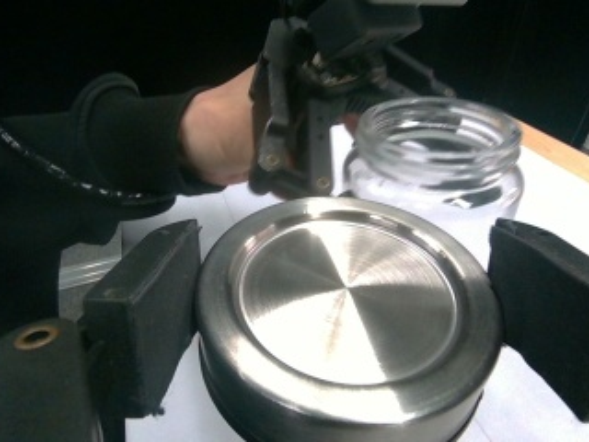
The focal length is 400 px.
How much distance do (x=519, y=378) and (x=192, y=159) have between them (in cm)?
25.7

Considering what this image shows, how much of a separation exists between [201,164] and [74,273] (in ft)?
4.601

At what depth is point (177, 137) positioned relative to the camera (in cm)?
24.5

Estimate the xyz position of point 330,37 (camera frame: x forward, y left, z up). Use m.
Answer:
(0.166, -0.015, 0.076)

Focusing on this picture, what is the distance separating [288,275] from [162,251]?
2.6 cm

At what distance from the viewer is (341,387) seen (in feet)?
0.223

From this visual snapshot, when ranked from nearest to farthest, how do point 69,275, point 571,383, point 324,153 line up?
point 571,383, point 324,153, point 69,275

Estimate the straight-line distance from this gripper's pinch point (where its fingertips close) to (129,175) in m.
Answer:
0.196

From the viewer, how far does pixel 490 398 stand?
0.818 feet

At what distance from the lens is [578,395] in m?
0.069

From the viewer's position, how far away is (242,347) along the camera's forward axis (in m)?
0.074

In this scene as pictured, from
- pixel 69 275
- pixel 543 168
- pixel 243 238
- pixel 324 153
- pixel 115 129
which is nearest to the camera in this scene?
pixel 243 238

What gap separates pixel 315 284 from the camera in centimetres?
8.4

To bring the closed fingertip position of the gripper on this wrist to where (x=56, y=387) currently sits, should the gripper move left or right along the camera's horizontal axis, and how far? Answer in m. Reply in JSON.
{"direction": "left", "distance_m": 0.043}

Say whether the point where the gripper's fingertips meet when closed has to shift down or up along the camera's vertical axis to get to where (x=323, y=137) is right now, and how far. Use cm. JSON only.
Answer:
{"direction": "up", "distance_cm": 4.2}

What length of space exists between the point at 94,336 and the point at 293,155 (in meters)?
0.134

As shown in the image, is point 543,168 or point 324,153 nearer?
point 324,153

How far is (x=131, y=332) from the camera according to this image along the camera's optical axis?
2.51 inches

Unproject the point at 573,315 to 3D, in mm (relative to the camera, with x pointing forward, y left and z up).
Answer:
(69, -49, -17)

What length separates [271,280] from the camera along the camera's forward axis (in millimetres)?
85

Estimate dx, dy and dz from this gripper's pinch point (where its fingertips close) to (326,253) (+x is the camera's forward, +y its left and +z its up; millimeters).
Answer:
(-23, 6, -1)

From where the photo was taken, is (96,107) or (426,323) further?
(96,107)

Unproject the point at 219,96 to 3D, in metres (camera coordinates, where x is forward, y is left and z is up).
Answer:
(0.236, 0.043, 0.073)

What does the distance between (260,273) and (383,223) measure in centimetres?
3.2

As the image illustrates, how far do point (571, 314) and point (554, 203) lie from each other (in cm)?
42.3

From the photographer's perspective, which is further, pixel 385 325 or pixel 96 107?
pixel 96 107

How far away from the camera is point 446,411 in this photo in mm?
65
